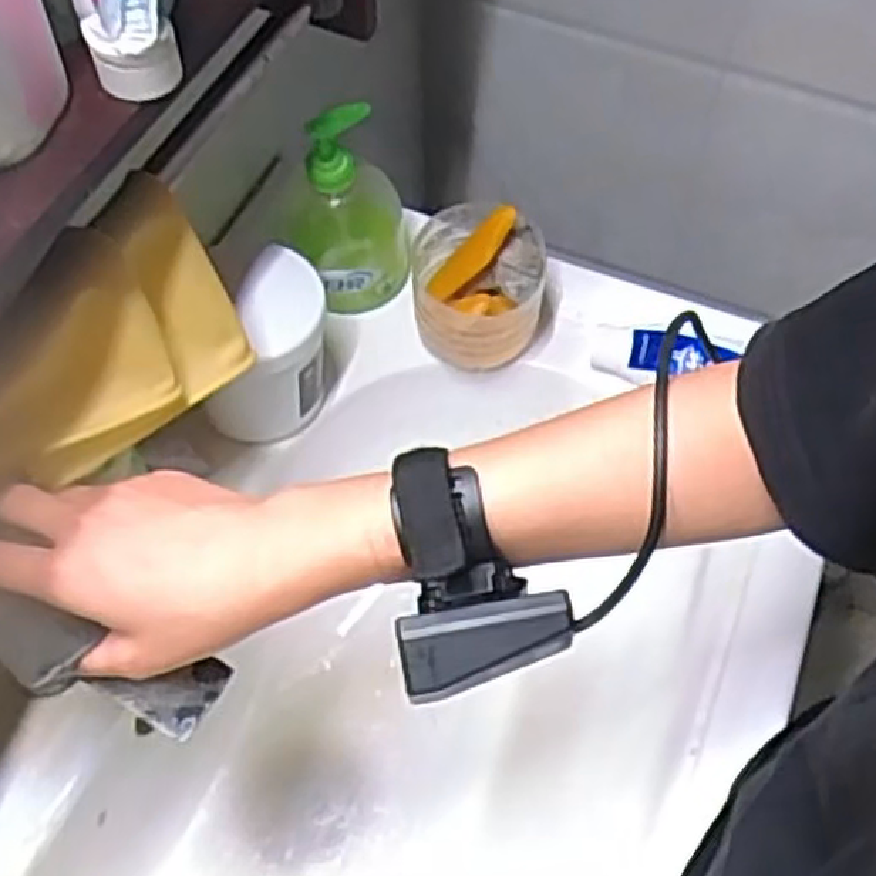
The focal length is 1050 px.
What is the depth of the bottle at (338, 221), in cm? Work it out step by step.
Opposite edges: (309, 122), (371, 312)
Real size ≈ 13.6 cm
Size in pixels = √((371 - 309)² + (312 - 122)²) = 200 px
Depth = focal length × real size / size in pixels = 1050 × 13.6 / 200 = 71.4 cm
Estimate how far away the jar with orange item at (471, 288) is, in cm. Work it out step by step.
Opposite edges: (480, 203), (480, 372)
Real size ≈ 11.5 cm
Size in pixels = 372 - 203 = 169 px
Depth = focal length × real size / size in pixels = 1050 × 11.5 / 169 = 71.4 cm
